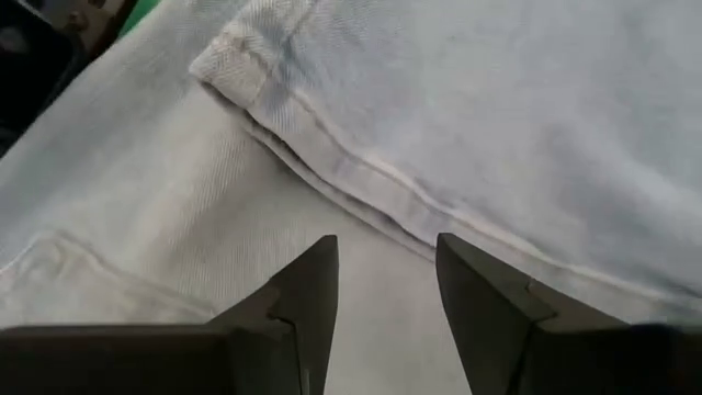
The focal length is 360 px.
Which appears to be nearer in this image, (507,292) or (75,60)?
(507,292)

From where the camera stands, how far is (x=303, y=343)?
0.212 ft

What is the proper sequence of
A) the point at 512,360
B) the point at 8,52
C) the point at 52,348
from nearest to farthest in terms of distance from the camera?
1. the point at 52,348
2. the point at 512,360
3. the point at 8,52

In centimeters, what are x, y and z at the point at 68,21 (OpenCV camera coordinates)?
(-11.3, -7.0, 13.9)

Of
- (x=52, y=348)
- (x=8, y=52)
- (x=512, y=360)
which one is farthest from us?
(x=8, y=52)

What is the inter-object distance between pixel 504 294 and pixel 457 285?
2.0cm

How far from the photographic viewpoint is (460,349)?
0.09 m

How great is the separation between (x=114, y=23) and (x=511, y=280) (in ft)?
0.60

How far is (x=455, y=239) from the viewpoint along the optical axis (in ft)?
0.33

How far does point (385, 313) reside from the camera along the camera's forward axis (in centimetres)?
13.8

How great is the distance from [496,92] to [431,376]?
0.12 m

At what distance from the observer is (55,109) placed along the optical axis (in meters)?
0.14

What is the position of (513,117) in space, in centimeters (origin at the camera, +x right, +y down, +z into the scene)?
(7.1, -3.5, 15.3)

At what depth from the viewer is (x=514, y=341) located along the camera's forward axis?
0.06 metres

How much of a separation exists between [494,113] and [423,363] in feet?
0.35

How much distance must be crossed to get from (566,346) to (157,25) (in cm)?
17.1

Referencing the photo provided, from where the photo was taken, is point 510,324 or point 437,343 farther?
point 437,343

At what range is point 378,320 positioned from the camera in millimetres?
137

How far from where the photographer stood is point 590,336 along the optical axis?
0.05 metres

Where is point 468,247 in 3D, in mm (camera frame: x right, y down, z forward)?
(31, 13, 93)

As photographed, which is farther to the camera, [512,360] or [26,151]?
[26,151]

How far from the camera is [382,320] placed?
137 mm

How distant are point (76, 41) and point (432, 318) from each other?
18.0cm
